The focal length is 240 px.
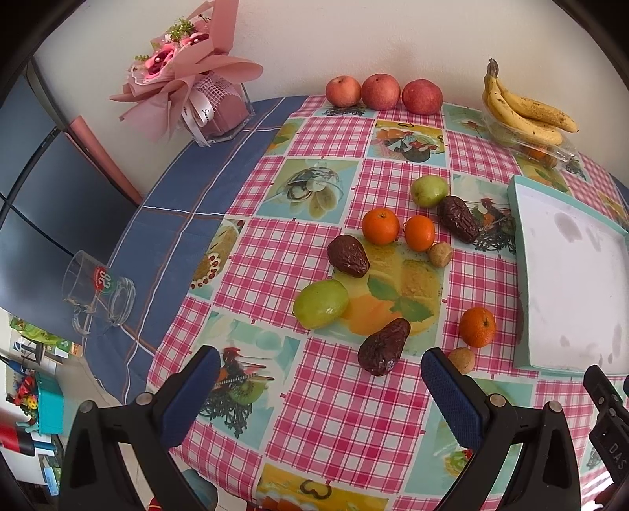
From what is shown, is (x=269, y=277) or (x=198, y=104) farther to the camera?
(x=198, y=104)

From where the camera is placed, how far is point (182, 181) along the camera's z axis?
39.6 centimetres

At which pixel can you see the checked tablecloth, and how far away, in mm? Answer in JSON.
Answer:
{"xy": [334, 413], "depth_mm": 184}

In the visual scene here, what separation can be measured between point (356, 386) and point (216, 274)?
0.203 metres

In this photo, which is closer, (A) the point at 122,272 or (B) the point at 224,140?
(A) the point at 122,272

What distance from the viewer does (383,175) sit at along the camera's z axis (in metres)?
0.290

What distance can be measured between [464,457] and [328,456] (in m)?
0.123

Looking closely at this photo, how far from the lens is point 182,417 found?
0.214ft

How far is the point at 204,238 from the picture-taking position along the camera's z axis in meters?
0.309

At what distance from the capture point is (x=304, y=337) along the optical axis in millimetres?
224

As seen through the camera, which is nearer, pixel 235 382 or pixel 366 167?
pixel 235 382

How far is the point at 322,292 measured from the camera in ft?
0.667

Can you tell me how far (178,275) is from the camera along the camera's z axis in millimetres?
291

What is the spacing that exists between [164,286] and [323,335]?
9.21 inches

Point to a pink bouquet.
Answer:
(185, 71)

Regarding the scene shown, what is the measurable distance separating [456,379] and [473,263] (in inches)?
7.32

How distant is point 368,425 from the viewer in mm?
173

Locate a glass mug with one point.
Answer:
[98,291]

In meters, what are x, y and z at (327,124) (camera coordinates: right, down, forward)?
(0.016, -0.267, 0.362)

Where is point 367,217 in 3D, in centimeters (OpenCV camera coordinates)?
(4.9, -5.8, 23.3)
